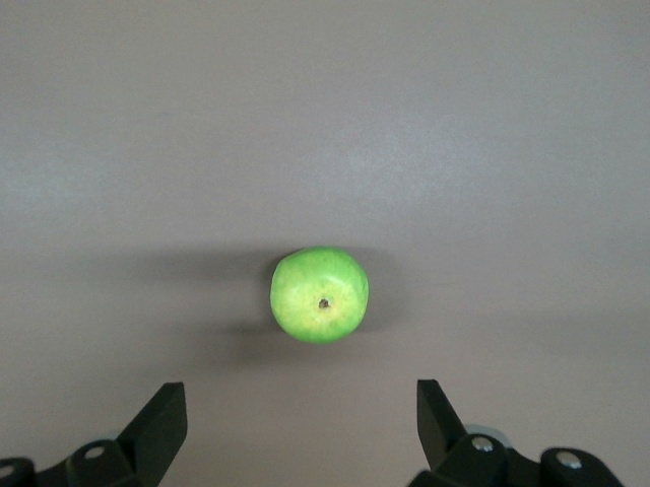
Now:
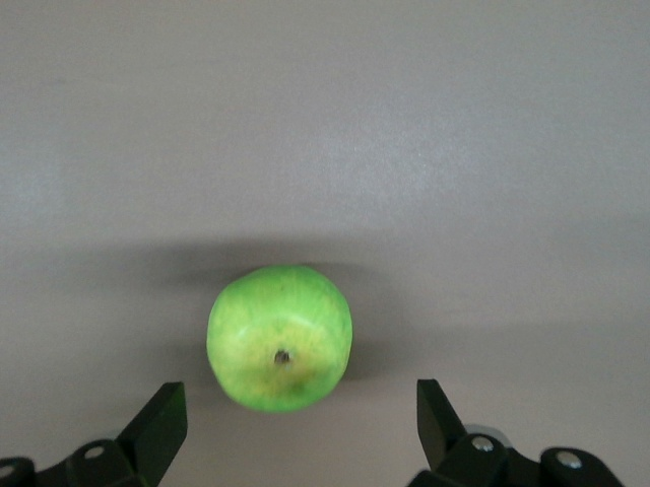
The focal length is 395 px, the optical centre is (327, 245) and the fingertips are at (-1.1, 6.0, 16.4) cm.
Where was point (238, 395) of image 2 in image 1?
[293, 328]
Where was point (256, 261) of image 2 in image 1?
[297, 247]
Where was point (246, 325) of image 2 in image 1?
[301, 281]
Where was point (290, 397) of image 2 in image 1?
[328, 330]
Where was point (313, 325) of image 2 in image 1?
[344, 283]
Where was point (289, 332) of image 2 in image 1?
[329, 287]
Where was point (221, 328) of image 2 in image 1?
[284, 284]
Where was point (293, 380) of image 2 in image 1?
[330, 319]
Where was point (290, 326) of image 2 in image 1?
[330, 283]
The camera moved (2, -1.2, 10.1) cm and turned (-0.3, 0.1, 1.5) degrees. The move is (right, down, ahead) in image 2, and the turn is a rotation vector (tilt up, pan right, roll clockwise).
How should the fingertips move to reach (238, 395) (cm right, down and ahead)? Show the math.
Match in image 1: (293, 328)
Lens distortion: small
Without the rotation = (293, 328) rotated by (0.3, -0.1, -1.5) degrees = (294, 327)
Shift in y = 327 − 395 = -68 px
Pixels from centre = 327 − 245 = 82 px
Depth = (focal length × move down − pixels from centre × move ahead) ÷ shift = (395 × (-1.2) − 82 × 10.1) ÷ (-68) = (-474 − 828.2) ÷ (-68) = -1302.2 ÷ (-68) = 19.2 cm
Right of the camera = (x − centre x) × depth ÷ focal length = (238 − 327) × 19.2 ÷ 395 = -4.3 cm
Down from the camera = (y − centre y) × depth ÷ focal length = (395 − 245) × 19.2 ÷ 395 = 7.3 cm
Offset = (right, down, depth) − fingertips = (-4.3, 7.3, 19.2) − (-1.1, 6.0, 16.4) = (-3.2, 1.3, 2.8) cm
Would the fingertips close on that exact spot? no
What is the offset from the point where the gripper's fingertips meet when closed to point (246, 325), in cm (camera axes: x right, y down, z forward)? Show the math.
Match in image 1: (301, 281)
Lens distortion: small
Without the rotation = (301, 281) rotated by (0.3, -0.1, -1.5) degrees = (301, 280)
Shift in x = 301 − 246 = 55 px
Pixels from centre = 301 − 327 = -26 px
Depth = (focal length × move right − pixels from centre × move ahead) ÷ shift = (395 × 2 − (-26) × 10.1) ÷ 55 = (790 − (-262.6)) ÷ 55 = 1052.6 ÷ 55 = 19.1 cm
Right of the camera = (x − centre x) × depth ÷ focal length = (246 − 327) × 19.1 ÷ 395 = -3.9 cm
Down from the camera = (y − centre y) × depth ÷ focal length = (325 − 245) × 19.1 ÷ 395 = 3.9 cm
Offset = (right, down, depth) − fingertips = (-3.9, 3.9, 19.1) − (-1.1, 6.0, 16.4) = (-2.8, -2.1, 2.7) cm
Would the fingertips close on that exact spot? no
